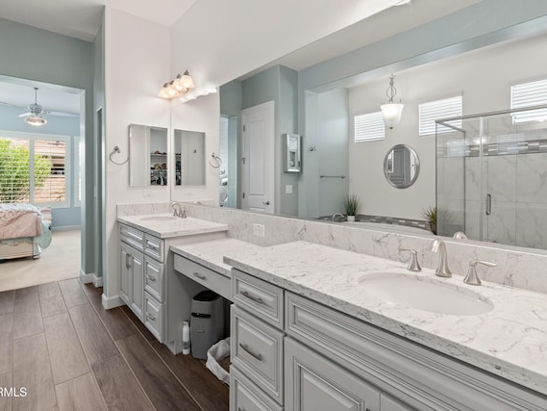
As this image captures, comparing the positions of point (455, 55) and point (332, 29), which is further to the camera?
point (332, 29)

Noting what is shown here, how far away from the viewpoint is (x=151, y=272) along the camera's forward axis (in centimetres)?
238

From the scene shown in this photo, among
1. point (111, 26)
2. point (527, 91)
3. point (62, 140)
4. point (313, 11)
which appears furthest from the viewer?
point (62, 140)

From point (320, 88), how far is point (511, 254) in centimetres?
119

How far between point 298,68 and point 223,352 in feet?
6.52

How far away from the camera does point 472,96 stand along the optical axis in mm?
1197

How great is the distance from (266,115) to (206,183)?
3.58 feet

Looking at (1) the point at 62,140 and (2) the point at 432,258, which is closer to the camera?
(2) the point at 432,258

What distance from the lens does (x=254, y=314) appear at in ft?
4.29

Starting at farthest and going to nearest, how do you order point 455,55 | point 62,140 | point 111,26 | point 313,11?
point 62,140 > point 111,26 > point 313,11 > point 455,55

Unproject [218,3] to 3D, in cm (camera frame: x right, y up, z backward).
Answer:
(-49, 178, -271)

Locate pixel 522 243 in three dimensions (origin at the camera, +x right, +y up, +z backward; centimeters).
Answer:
(90, -14, -114)

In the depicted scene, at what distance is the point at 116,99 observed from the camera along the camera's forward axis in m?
3.09

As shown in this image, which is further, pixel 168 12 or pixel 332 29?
pixel 168 12

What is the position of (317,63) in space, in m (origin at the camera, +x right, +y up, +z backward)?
(0.25, 0.82, -1.79)

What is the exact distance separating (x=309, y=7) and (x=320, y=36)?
0.81 feet

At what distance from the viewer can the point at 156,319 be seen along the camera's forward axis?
91.4 inches

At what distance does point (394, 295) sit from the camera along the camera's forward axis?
127cm

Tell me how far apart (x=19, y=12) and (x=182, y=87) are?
6.16 ft

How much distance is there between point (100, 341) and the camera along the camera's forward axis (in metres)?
2.43

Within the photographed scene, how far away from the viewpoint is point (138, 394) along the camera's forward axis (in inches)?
72.1

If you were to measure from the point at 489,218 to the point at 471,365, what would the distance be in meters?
0.70

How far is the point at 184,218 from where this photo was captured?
309cm
